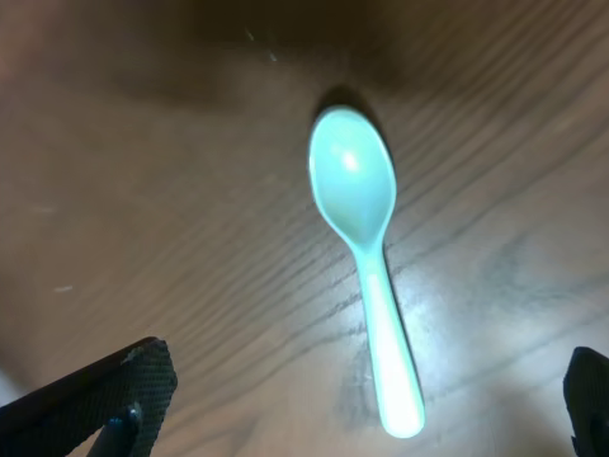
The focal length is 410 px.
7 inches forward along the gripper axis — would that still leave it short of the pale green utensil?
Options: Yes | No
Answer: No
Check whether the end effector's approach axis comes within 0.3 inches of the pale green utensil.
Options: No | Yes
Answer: No
